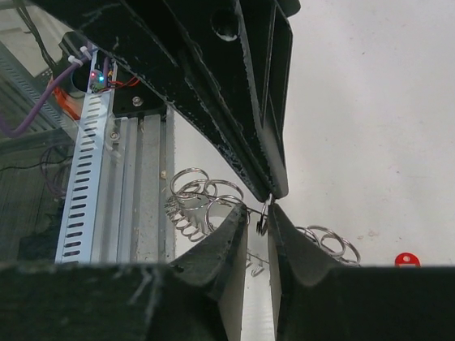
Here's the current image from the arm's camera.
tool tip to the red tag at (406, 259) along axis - 5 cm.
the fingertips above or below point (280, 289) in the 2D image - Above.
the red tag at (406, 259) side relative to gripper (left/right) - Right.
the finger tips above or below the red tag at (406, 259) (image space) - Above.
